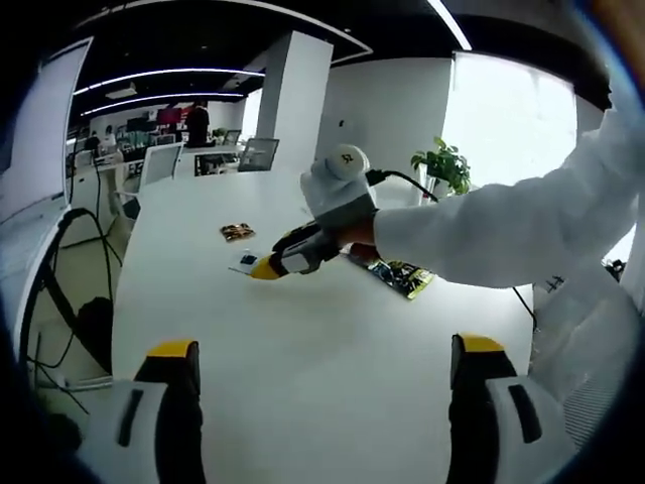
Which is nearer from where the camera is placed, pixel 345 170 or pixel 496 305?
pixel 345 170

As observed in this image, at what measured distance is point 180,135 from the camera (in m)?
2.999

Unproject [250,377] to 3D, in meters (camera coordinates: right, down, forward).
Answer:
(-0.072, 0.127, 0.162)

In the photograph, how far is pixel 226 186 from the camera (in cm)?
69.8

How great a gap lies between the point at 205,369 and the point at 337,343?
14.4 centimetres

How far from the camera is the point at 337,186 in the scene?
8.00 inches

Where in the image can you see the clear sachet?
(244, 264)

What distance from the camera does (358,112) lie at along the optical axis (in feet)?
9.694

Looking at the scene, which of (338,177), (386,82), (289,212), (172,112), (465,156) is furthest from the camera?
(172,112)

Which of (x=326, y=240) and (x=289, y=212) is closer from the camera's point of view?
(x=326, y=240)

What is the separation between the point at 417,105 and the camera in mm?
2248

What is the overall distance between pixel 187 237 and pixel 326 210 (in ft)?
1.010

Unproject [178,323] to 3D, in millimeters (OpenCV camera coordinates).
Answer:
(-173, 94, 192)

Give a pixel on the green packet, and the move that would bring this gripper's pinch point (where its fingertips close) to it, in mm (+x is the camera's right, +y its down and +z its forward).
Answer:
[405,277], offset (138, 10, 221)

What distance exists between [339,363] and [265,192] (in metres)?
0.606

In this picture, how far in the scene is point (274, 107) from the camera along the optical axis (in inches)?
93.69

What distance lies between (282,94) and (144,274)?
2.848 meters

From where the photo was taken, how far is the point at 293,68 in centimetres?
211.2

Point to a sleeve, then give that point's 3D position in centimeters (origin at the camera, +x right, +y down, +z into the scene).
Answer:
(504, 227), at (13.9, -1.2, 12.3)

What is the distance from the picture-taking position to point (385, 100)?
2562 mm
